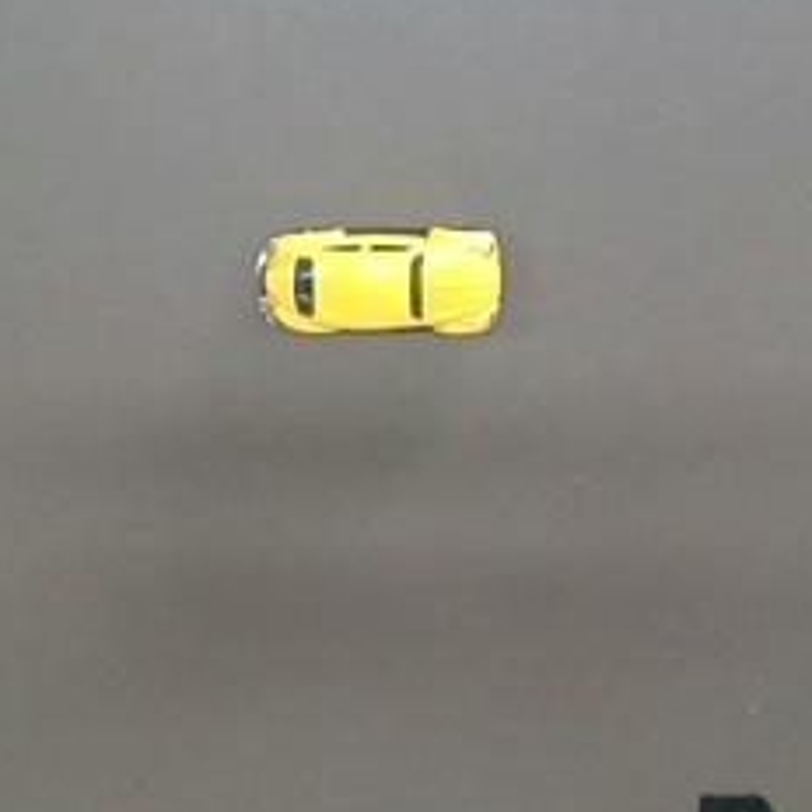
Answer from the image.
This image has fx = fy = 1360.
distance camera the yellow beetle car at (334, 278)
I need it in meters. 0.602 meters
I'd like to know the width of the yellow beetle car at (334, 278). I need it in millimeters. 46 millimeters
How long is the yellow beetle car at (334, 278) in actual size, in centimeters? 10.9 centimeters
